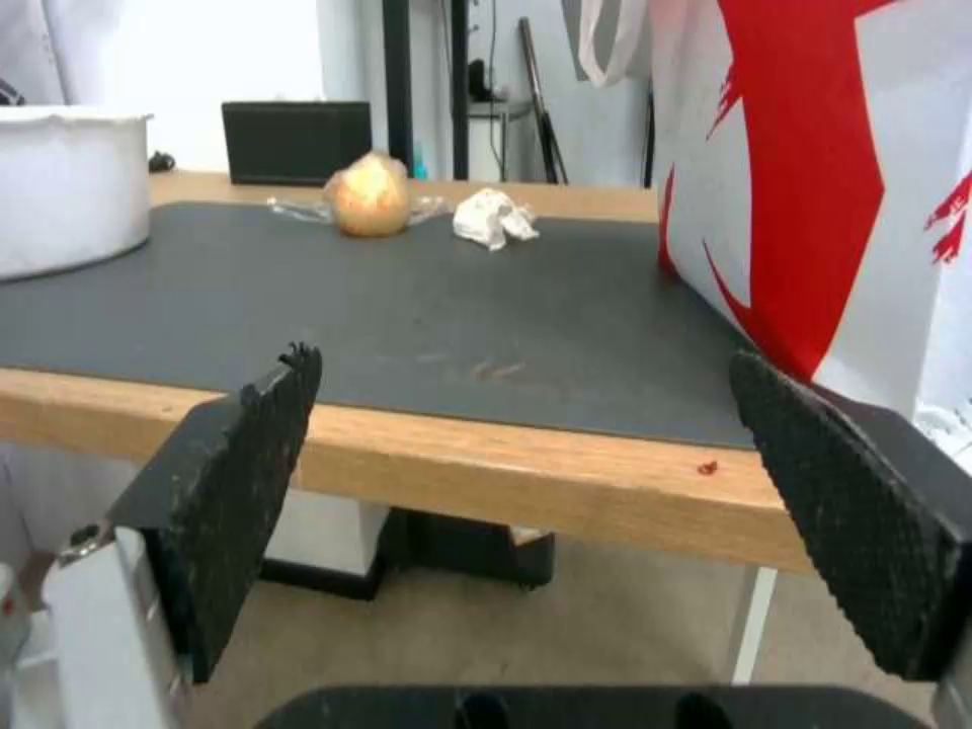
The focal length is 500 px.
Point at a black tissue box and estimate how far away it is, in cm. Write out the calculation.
Pixel: (297, 141)
Edge pixels: (226, 144), (371, 144)
Apparent size = 371 - 226 = 145 px
Actual size ≈ 22.7 cm
Depth = focal length * actual size / apparent size = 500 * 22.7 / 145 = 78.3 cm
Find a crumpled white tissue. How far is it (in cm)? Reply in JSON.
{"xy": [491, 218], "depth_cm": 49.0}
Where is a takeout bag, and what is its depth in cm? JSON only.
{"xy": [820, 172], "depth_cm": 19.2}
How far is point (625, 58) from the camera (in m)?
0.27
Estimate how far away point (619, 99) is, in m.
2.79
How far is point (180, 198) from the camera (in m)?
0.73
